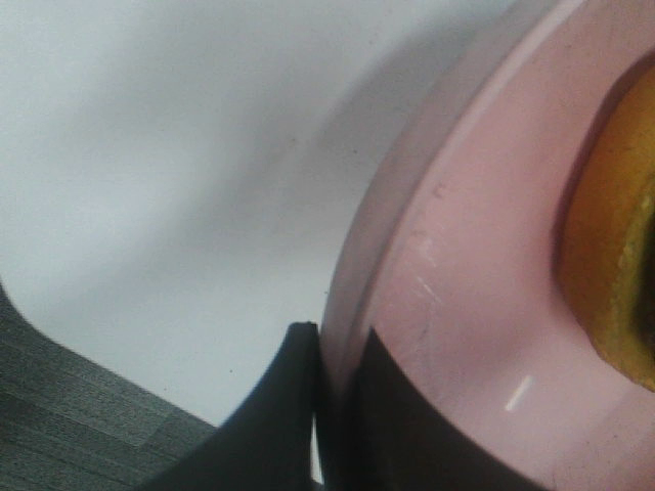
Depth to the pink plate at <461, 308>, please. [cm] Answer in JSON.
Answer:
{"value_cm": 12}
Tell me the distance from the viewpoint to the surface at <105, 130>. [cm] Answer in JSON.
Answer:
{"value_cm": 18}
Depth reading at the surface at <181, 322> (cm)? Answer in JSON.
Answer:
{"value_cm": 21}
Which of these two is further from the camera: the surface at <497, 166>, the surface at <166, 70>? Answer in JSON.
Answer:
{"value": "surface at <166, 70>"}
How far from the surface at <166, 70> is the pink plate at <461, 308> (cm)? Answer in JSON.
Answer:
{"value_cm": 13}
